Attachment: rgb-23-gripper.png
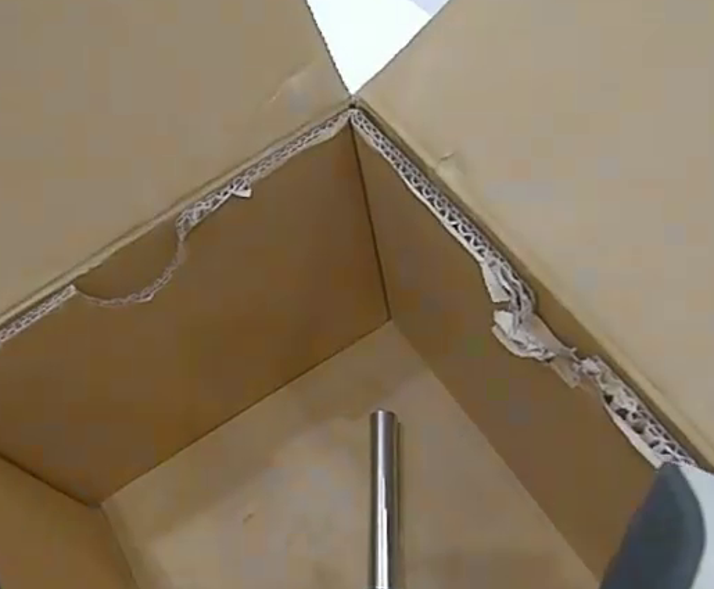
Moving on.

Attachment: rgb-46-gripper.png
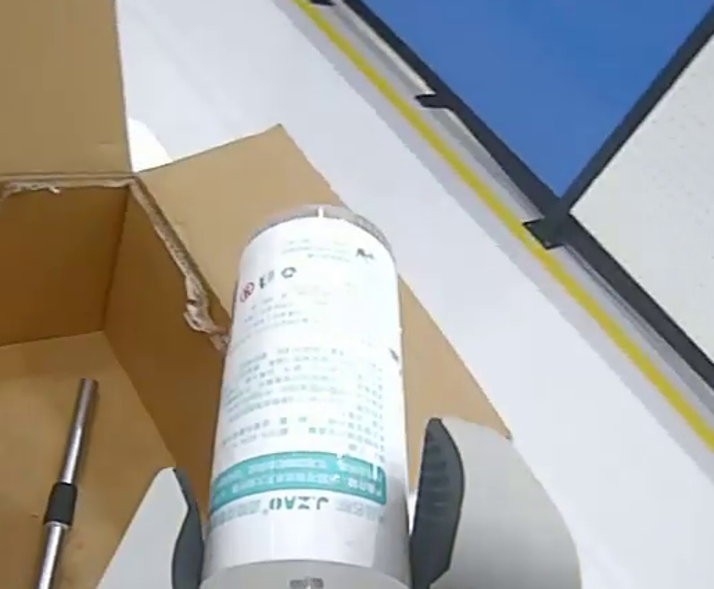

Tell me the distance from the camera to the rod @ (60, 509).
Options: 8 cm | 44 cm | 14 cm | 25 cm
44 cm
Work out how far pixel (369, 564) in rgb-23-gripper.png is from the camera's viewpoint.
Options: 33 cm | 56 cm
33 cm
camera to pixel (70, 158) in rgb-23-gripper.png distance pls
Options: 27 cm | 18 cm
27 cm
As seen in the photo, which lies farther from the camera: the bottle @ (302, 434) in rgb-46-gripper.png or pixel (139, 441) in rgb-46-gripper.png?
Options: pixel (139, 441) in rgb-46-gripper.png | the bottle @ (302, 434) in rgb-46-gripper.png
pixel (139, 441) in rgb-46-gripper.png
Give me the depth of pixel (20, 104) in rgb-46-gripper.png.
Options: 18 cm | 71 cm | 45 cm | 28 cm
45 cm
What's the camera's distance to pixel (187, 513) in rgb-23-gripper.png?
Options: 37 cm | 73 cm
37 cm
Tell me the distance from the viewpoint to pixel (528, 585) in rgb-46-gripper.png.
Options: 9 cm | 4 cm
9 cm
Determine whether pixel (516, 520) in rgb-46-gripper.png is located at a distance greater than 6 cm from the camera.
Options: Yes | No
Yes
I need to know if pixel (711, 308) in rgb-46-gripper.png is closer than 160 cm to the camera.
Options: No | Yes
No
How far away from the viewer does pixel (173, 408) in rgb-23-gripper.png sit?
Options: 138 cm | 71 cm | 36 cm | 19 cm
36 cm
